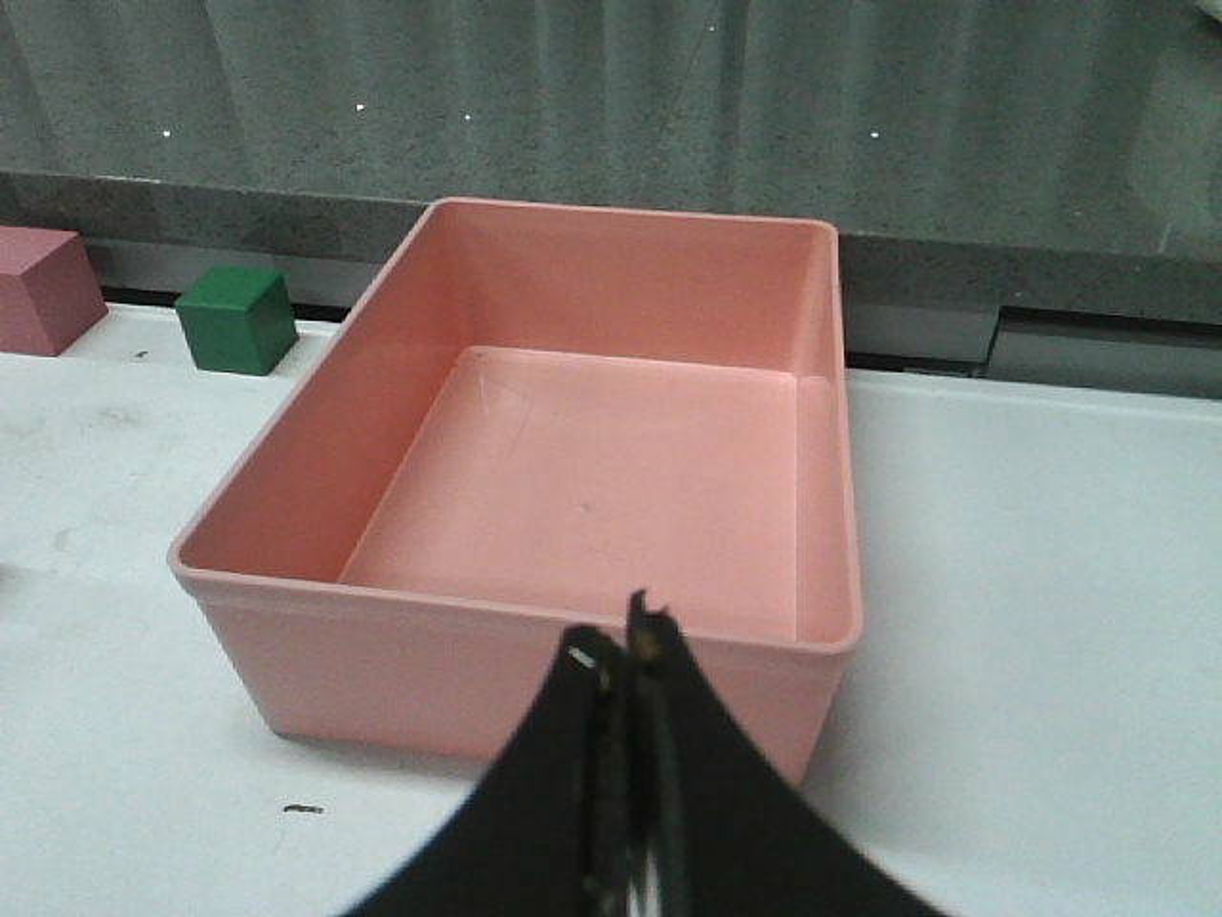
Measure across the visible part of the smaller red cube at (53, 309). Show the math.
True span ≈ 8.0 cm
Edges: (53, 232), (53, 354)
Span in the image = 354 - 232 = 122 px
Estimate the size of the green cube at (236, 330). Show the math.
True span ≈ 6.6 cm
Edges: (236, 268), (236, 371)
Span in the image = 371 - 268 = 103 px
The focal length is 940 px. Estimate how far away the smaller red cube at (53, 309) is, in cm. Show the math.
Distance from the camera = focal length * true span / span in the image = 940 * 8.0 / 122 = 61.6 cm
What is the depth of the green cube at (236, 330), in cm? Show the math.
Distance from the camera = focal length * true span / span in the image = 940 * 6.6 / 103 = 60.2 cm
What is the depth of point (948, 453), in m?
0.536
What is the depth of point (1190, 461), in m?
0.529
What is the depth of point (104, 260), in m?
0.657
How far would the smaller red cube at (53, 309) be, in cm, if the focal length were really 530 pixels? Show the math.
Distance from the camera = focal length * true span / span in the image = 530 * 8.0 / 122 = 34.8 cm
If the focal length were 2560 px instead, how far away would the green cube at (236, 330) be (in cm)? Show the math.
Distance from the camera = focal length * true span / span in the image = 2560 * 6.6 / 103 = 164.0 cm
